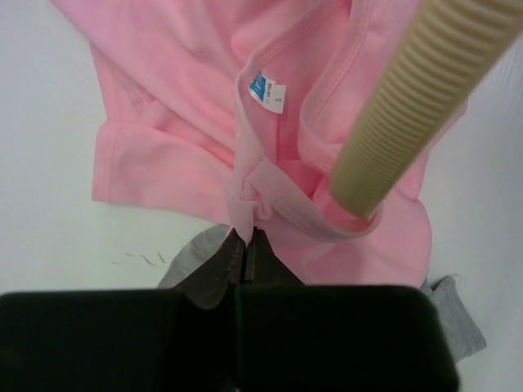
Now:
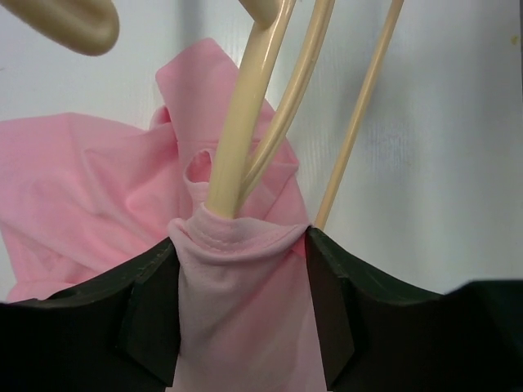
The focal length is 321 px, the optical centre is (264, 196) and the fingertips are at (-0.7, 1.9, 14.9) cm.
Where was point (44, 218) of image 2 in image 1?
[138, 49]
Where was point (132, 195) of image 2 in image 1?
[240, 32]
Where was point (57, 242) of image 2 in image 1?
[150, 82]
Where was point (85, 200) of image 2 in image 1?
[184, 31]
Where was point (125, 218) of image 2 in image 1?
[228, 59]
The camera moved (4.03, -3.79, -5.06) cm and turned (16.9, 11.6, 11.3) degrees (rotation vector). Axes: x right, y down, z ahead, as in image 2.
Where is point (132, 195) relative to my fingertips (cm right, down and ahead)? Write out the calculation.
Match in image 1: (240, 32)
Lens distortion: small
With the camera's turn undone = (240, 32) rotated by (-16.9, -11.6, -11.3) degrees = (157, 147)
Parallax in y = 147 - 195 = -48 px
Pixels from centre = 147 - 196 = -49 px
Depth = (focal length · move down - pixels from centre · move ahead) / parallax = (321 · (-3.79) - (-49) · (-5.06)) / (-48) = (-1216.59 - 247.94) / (-48) = -1464.53 / (-48) = 30.5 cm
Right of the camera = (x - centre x) · depth / focal length = (132 - 264) · 30.5 / 321 = -12.5 cm
Down from the camera = (y - centre y) · depth / focal length = (195 - 196) · 30.5 / 321 = -0.1 cm
Offset = (right, down, depth) - fingertips = (-12.5, -0.1, 30.5) - (-0.7, 1.9, 14.9) = (-11.8, -2.0, 15.6) cm
Between the fingers? no
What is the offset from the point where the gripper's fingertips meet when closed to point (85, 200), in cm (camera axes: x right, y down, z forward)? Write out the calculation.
Match in image 1: (184, 31)
Lens distortion: small
With the camera's turn undone = (184, 31) rotated by (-16.9, -11.6, -11.3) degrees = (100, 153)
Parallax in y = 153 - 200 = -47 px
Pixels from centre = 153 - 196 = -43 px
Depth = (focal length · move down - pixels from centre · move ahead) / parallax = (321 · (-3.79) - (-43) · (-5.06)) / (-47) = (-1216.59 - 217.58) / (-47) = -1434.17 / (-47) = 30.5 cm
Right of the camera = (x - centre x) · depth / focal length = (85 - 264) · 30.5 / 321 = -17.0 cm
Down from the camera = (y - centre y) · depth / focal length = (200 - 196) · 30.5 / 321 = 0.4 cm
Offset = (right, down, depth) - fingertips = (-17.0, 0.4, 30.5) - (-0.7, 1.9, 14.9) = (-16.3, -1.5, 15.6) cm
Between the fingers? no
